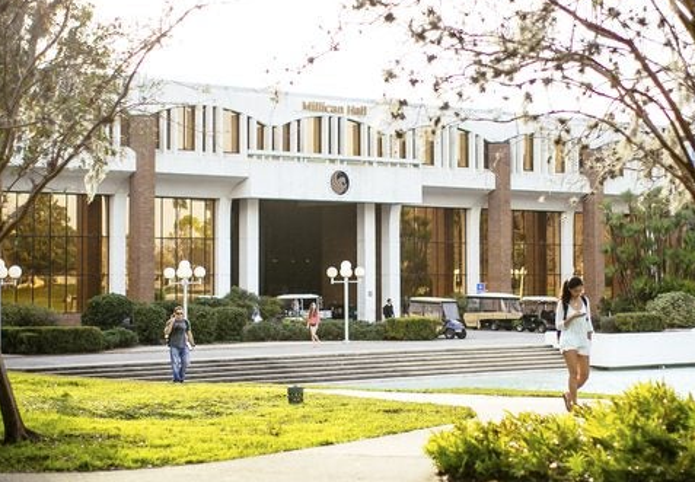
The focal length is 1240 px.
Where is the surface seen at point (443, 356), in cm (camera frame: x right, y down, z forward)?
(301, 360, 3874)

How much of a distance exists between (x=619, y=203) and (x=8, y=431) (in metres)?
55.9

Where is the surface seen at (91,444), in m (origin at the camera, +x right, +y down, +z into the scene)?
(-2.69, 2.14, 13.21)

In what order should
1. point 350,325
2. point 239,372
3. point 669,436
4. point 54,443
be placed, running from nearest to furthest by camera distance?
point 669,436 < point 54,443 < point 239,372 < point 350,325

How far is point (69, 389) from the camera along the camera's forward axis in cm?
2186

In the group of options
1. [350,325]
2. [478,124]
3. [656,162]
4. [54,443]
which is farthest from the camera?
[478,124]

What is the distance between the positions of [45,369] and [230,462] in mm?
20478

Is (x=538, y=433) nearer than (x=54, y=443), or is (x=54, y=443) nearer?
(x=538, y=433)

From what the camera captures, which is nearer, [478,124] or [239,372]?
[239,372]

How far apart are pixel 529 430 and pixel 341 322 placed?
1498 inches

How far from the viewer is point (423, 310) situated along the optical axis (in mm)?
50792

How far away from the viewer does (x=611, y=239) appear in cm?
5989

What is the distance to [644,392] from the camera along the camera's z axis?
1014 centimetres

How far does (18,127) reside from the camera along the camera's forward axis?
13.7 metres

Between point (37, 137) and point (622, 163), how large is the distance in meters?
7.76

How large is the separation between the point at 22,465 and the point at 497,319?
43.3 meters

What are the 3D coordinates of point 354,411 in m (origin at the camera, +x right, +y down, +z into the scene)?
(0.10, 2.34, 17.12)

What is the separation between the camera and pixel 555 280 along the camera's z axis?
6856 centimetres

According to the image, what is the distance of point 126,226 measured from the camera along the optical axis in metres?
52.9

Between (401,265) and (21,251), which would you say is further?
(401,265)

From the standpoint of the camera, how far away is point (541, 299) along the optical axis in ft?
175

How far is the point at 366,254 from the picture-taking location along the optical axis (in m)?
59.4

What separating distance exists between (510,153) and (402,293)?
9.16m
